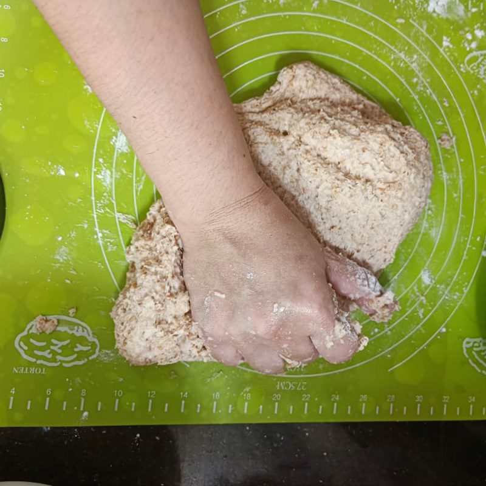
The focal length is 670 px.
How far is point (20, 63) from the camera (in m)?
0.445
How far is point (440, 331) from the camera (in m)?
0.467
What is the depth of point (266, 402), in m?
0.454
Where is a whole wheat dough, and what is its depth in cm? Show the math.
Location: (311, 178)
Edge pixels: (116, 329), (393, 120)
Apparent span = √((393 - 116)² + (329 - 120)²) = 347 px
Physical span ≈ 21.5 cm
Depth = focal length × physical span / apparent span = 670 × 21.5 / 347 = 41.5 cm
